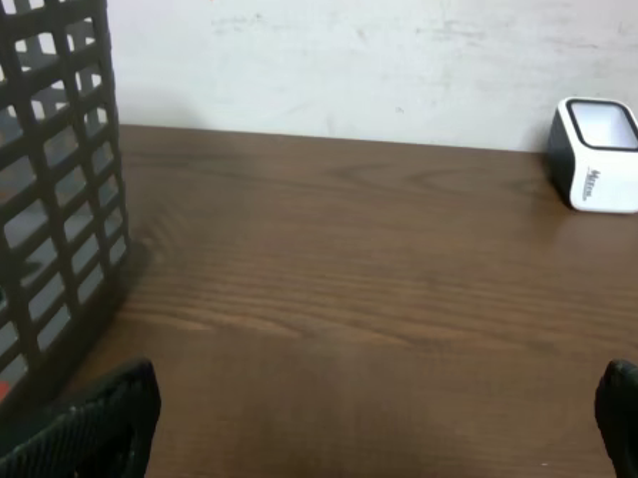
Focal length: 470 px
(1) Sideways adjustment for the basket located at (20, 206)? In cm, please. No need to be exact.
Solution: 15 cm to the left
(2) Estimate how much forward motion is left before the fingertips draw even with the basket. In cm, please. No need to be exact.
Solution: about 11 cm
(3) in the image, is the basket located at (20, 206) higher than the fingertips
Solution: yes
